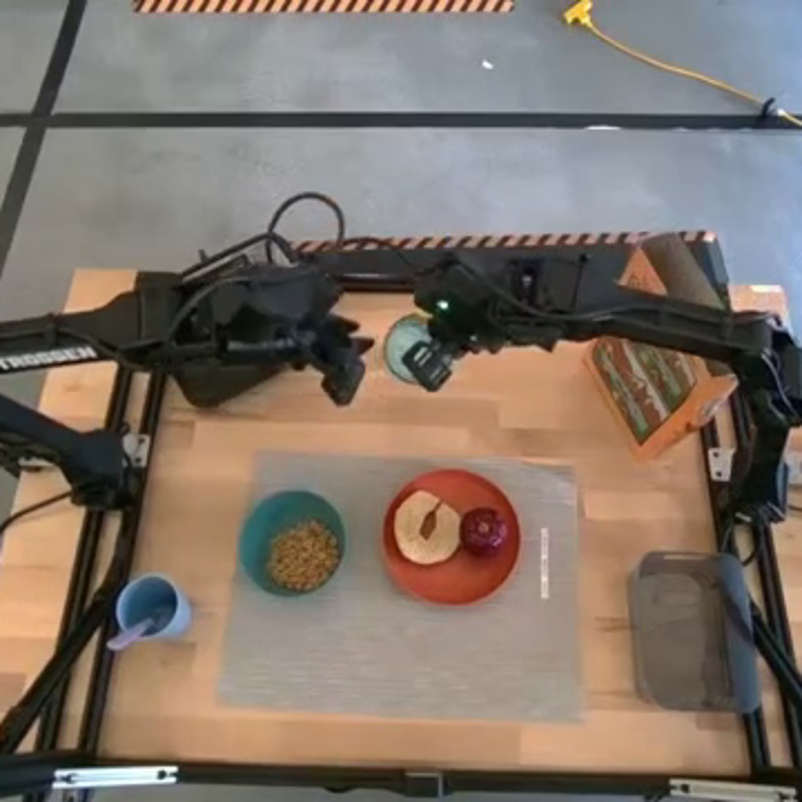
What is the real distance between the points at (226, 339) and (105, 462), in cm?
33.8
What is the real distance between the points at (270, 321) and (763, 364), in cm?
45.9
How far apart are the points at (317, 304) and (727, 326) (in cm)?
39.9
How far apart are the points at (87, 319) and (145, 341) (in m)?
0.068
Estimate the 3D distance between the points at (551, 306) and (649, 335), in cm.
10.2
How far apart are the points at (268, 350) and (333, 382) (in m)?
0.073
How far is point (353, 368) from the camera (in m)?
0.727
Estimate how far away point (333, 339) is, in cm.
76.0
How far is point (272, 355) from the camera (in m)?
0.734
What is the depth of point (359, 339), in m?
0.813
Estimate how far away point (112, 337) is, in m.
0.651
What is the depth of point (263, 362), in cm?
73.6
